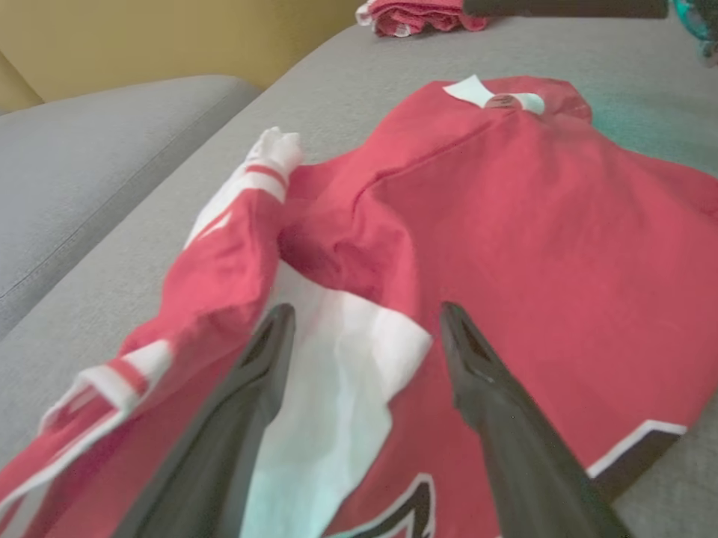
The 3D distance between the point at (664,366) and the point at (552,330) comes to 0.04 meters.
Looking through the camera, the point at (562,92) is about 0.21 meters away.
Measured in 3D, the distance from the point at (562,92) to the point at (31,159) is 0.71 meters.
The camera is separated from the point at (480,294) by 0.14 meters.
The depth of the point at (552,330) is 0.13 meters.
